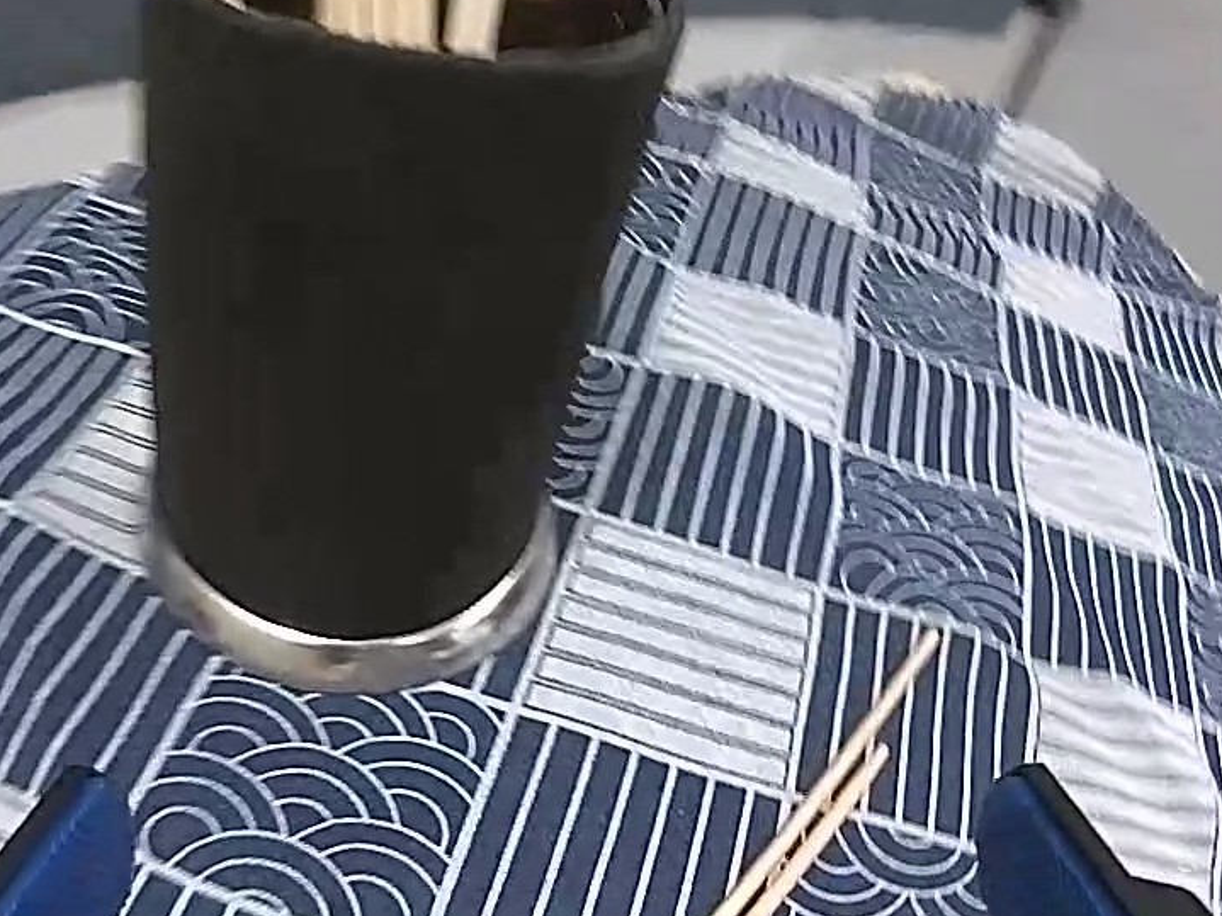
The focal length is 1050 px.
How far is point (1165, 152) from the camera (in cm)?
75.5
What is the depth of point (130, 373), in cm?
31.4
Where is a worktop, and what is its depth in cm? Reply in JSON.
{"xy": [1149, 464], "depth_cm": 40.2}
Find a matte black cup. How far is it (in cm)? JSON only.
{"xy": [384, 328], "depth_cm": 18.7}
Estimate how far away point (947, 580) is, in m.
0.33
